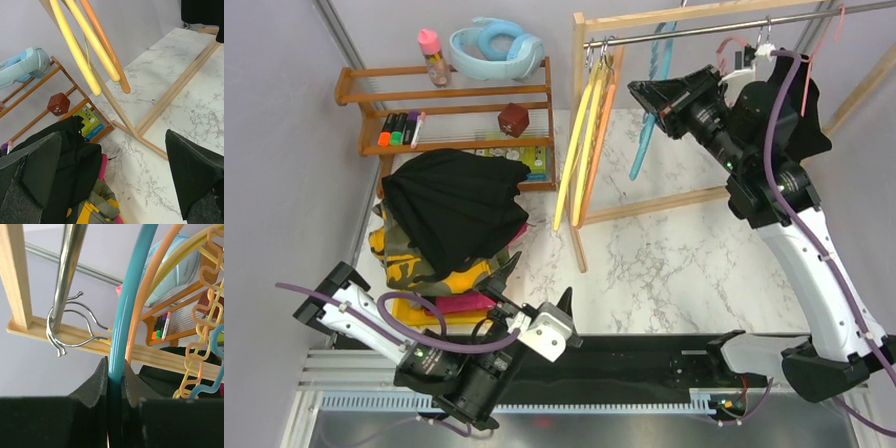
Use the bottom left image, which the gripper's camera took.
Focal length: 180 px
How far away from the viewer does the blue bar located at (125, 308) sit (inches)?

4 in

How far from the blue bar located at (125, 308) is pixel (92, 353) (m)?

0.76 m

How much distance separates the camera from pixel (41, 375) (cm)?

77 cm

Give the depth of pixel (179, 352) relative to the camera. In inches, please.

21 in

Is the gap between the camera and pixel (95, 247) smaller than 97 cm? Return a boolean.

True

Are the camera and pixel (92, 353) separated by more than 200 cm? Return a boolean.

False

